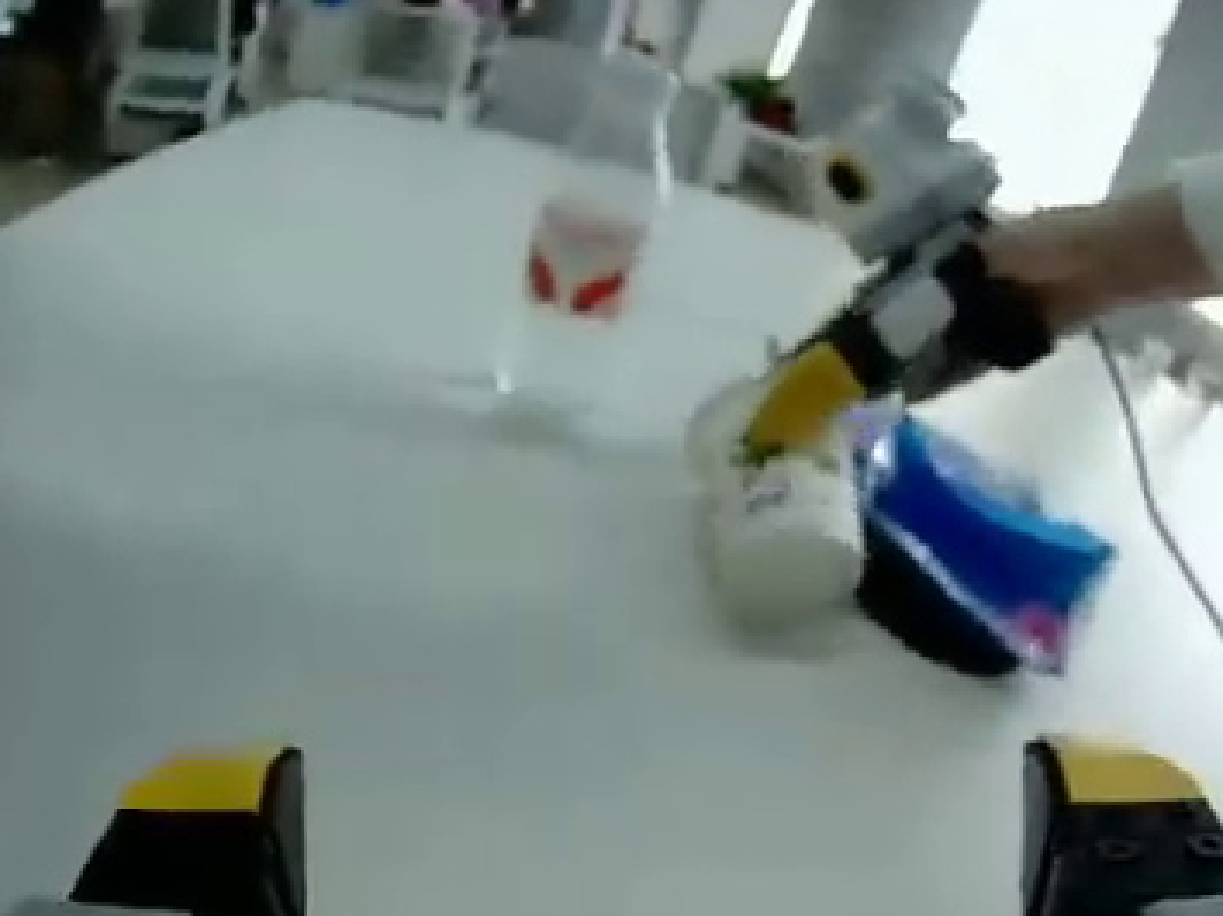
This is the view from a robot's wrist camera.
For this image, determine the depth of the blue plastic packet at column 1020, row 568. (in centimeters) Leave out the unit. 30.3
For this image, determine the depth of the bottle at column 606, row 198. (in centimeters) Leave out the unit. 29.8
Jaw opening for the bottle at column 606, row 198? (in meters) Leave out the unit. 0.048
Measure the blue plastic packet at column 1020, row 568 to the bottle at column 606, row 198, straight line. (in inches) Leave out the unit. 9.8
